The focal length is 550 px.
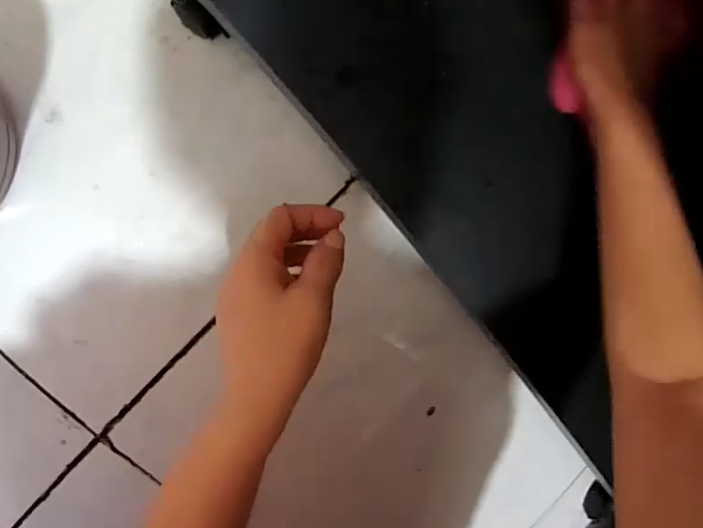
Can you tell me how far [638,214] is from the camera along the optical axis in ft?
1.083

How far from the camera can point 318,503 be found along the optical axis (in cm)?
55.0

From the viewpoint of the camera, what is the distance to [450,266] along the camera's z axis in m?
0.403

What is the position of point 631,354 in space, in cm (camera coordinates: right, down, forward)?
(18.2, 5.9, 31.8)

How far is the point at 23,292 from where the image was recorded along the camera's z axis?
38.3 centimetres

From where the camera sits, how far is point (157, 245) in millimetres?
415

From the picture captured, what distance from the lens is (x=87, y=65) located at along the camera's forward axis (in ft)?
1.216

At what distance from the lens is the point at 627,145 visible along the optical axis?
340 millimetres

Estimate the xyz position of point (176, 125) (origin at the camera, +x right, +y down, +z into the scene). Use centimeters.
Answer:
(-13.8, -10.9, 40.7)

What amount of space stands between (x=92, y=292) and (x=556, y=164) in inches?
15.15

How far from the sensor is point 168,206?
413 mm

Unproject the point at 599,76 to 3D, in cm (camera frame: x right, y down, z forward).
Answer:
(18.4, -13.9, 35.8)

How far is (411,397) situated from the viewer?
1.760 ft
